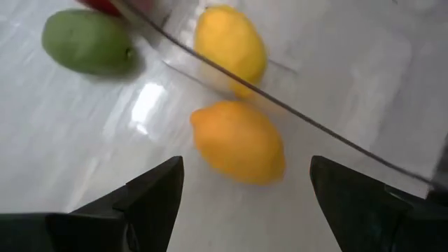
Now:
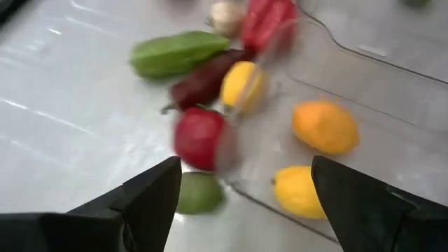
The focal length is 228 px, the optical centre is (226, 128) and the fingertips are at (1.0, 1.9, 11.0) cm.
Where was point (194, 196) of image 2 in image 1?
[89, 42]
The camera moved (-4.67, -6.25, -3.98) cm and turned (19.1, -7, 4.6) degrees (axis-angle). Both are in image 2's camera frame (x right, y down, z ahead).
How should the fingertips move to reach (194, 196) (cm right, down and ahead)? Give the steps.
Match in image 1: (89, 42)
Lens distortion: small
Corrected for the turn = (89, 42) rotated by (-19.1, 7, -4.6) degrees = (128, 133)
Disparity in x = 128 - 194 = -66 px
Pixels from centre = 128 - 226 = -98 px
Depth = (focal length × move right - pixels from centre × move ahead) / disparity = (228 × (-4.67) - (-98) × (-3.98)) / (-66) = (-1064.76 - 390.04) / (-66) = -1454.8 / (-66) = 22.0 cm
Right of the camera = (x - centre x) × depth / focal length = (194 - 226) × 22.0 / 228 = -3.1 cm
Down from the camera = (y - centre y) × depth / focal length = (196 - 128) × 22.0 / 228 = 6.6 cm
From the fingertips = (right, down, depth) - fingertips = (-3.1, 6.6, 22.0) - (1.0, 1.9, 11.0) = (-4.1, 4.7, 11.0) cm
If I closed now, would that point be between the fingertips? no
